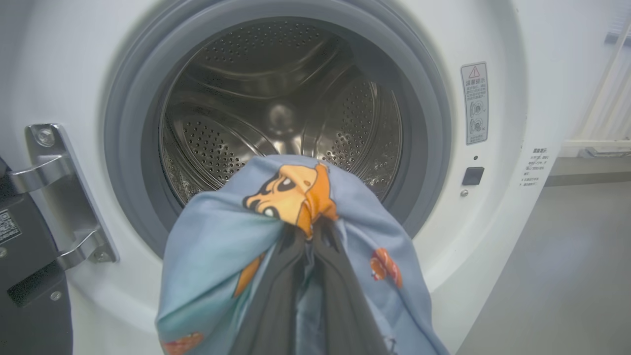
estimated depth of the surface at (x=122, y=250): 236 millimetres.
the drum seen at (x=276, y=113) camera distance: 533 millimetres.
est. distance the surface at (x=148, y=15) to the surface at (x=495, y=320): 864 millimetres.
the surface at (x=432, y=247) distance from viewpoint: 317 millimetres.
